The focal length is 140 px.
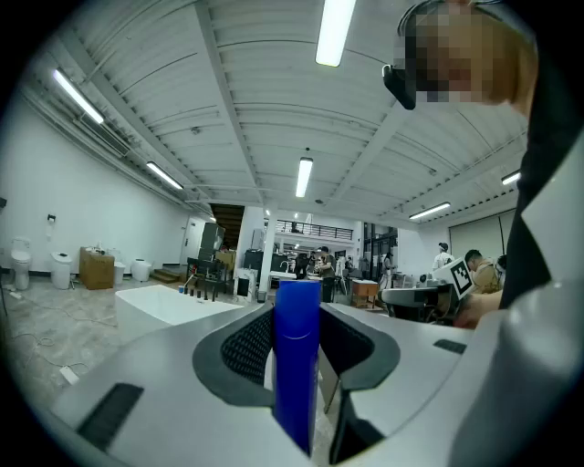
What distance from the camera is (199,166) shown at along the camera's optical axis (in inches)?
100.31

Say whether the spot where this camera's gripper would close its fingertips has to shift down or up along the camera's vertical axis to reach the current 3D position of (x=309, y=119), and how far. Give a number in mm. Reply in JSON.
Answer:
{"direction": "up", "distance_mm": 1517}

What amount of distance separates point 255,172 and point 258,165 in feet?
0.708

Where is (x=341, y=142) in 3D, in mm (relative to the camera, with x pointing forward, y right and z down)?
(1728, 704, -1348)

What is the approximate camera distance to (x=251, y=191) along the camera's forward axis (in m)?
3.691

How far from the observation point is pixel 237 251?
153.28 inches

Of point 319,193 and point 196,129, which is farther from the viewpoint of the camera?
point 319,193

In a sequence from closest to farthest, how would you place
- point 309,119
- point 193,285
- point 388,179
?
1. point 309,119
2. point 388,179
3. point 193,285

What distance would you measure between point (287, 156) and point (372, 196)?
2.244m

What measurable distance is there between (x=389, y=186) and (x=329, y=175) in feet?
4.331

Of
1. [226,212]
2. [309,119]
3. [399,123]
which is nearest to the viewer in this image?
[399,123]

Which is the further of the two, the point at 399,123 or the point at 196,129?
the point at 196,129

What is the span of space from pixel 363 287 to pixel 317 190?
2.868m

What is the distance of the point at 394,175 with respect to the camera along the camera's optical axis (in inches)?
84.01

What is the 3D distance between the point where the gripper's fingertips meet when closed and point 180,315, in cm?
201.5

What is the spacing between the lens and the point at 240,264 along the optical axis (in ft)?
13.219

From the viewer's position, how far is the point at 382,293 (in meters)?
0.206

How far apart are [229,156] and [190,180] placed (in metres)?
1.452

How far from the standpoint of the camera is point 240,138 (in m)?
1.713

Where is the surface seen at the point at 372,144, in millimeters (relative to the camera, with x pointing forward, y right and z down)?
(1524, 1079, -1234)

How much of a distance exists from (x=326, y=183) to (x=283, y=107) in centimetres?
184.6

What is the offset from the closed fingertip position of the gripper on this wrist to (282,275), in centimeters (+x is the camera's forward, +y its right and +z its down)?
(348.5, -30.0, 101.7)

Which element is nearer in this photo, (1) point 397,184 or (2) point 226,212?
(1) point 397,184

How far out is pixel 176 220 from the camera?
4191mm

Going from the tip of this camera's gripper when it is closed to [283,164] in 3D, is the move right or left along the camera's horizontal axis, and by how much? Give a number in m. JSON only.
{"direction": "left", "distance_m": 0.197}

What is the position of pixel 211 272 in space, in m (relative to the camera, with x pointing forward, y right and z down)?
(3.482, -2.310, 1.049)

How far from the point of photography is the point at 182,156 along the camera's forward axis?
7.142ft
